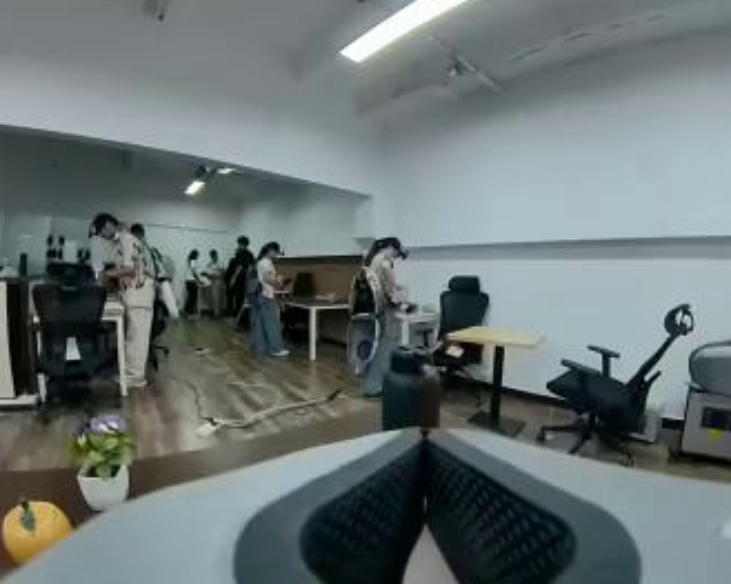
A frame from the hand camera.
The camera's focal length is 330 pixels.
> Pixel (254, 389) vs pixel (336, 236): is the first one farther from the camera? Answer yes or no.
No.
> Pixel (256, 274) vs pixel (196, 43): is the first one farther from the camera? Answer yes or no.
Yes.
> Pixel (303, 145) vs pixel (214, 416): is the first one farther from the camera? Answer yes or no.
Yes.
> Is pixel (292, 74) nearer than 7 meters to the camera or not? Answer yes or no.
Yes.
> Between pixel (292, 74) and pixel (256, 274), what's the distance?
Around 2.44 meters.
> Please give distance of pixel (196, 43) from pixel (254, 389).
Around 3.25 meters.
